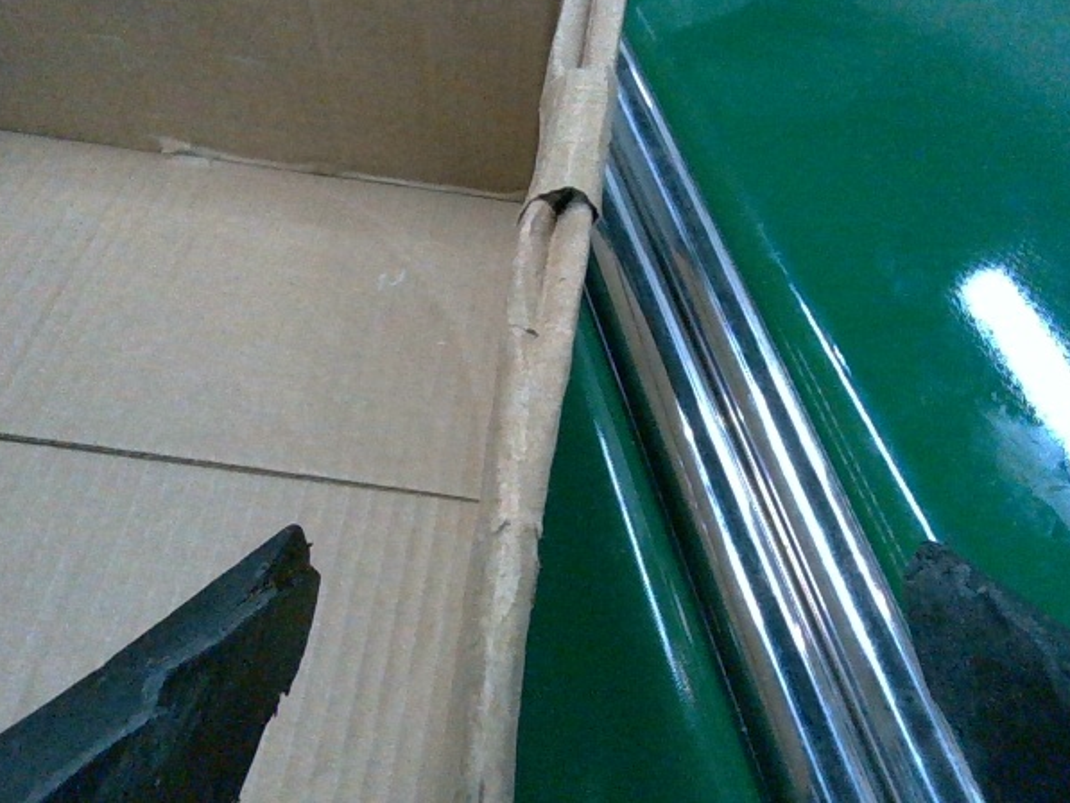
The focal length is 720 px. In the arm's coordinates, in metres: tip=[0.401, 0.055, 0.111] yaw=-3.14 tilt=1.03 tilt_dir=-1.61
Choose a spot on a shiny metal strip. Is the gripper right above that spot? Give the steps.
Shiny metal strip: at (728, 535)
Going straight down, the gripper lands at: (537, 686)
Gap right in the picture ≈ 0.073 m
Gap up in the picture ≈ 0.057 m
Picture right, in the arm's axes = (cos(yaw), sin(yaw)) = (cos(-3.14), sin(-3.14)) = (-1.000, -0.002)
Picture up, in the arm's axes = (-sin(yaw), cos(yaw)) = (0.002, -1.000)
Move = gap right * picture right + gap up * picture up = 0.073 * (-1.000, -0.002) + 0.057 * (0.002, -1.000) = (-0.073, -0.057) m
New position = tip + move = (0.401, 0.055) + (-0.073, -0.057) = (0.328, -0.002) m
Length of the move = sqrt((-0.073)^2 + (-0.057)^2) = 0.093 m
Lined up (within 0.02 m)? 0.093 >= 0.02, so no
